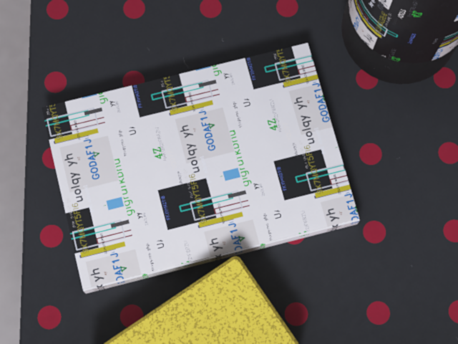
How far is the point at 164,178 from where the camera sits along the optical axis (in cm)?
64.7

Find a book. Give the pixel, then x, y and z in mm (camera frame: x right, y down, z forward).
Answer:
(198, 167), at (-19, -3, 648)

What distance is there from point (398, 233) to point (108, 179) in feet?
0.602

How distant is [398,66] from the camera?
2.116 ft

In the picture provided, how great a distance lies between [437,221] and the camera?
25.77 inches

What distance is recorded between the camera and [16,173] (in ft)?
4.776

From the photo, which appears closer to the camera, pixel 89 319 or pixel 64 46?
pixel 89 319

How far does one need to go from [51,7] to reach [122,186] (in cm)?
13.4

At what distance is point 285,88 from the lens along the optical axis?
661 mm

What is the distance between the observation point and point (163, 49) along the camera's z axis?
68.0 centimetres

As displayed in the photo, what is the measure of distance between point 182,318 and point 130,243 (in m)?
0.062

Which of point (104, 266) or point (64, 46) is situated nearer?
point (104, 266)

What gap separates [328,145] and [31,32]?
20.6 centimetres

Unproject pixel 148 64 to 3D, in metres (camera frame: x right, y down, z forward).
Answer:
(-0.052, -0.070, 0.678)

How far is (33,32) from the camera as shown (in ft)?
2.239

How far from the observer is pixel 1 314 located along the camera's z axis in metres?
1.409

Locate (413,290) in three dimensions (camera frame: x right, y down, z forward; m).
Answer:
(0.113, 0.073, 0.644)
